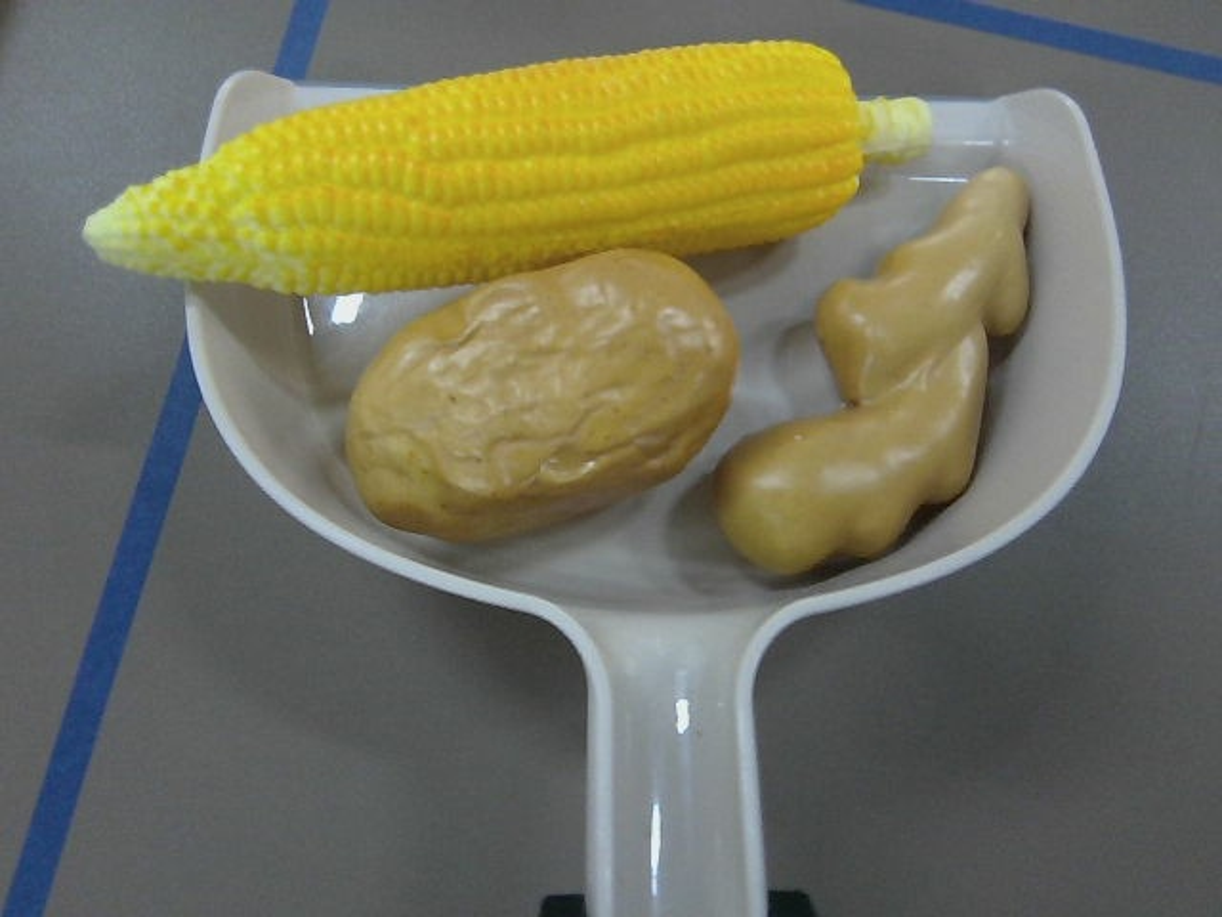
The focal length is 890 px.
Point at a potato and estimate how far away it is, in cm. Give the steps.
Pixel: (566, 386)
Edges: (348, 461), (734, 332)
Span in the image = √((734 − 348)² + (461 − 332)²) = 407 px
Real span ≈ 8.6 cm
Depth = focal length × real span ÷ span in the image = 890 × 8.6 ÷ 407 = 18.8 cm
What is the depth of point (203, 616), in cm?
23.4
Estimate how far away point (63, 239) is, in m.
0.253
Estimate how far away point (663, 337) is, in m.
0.184
